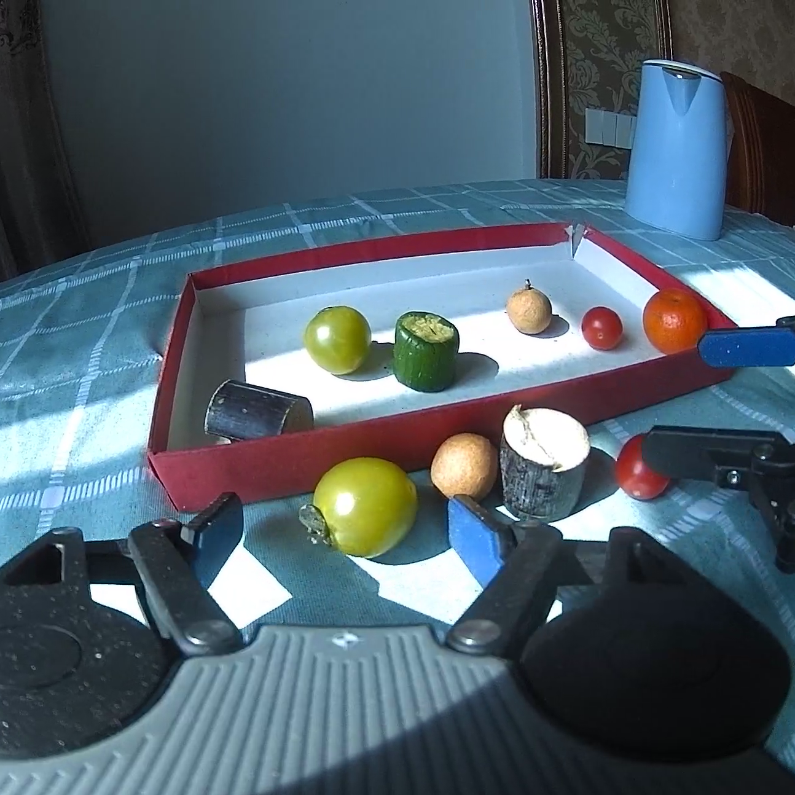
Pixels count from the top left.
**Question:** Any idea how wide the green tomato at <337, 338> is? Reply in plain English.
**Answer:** Close to 0.034 metres.

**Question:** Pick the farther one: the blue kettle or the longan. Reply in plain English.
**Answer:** That's the blue kettle.

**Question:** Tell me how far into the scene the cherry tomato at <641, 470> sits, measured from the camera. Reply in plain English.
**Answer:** Maybe 0.149 metres.

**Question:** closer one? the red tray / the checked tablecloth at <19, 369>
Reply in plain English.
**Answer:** Closer: the red tray

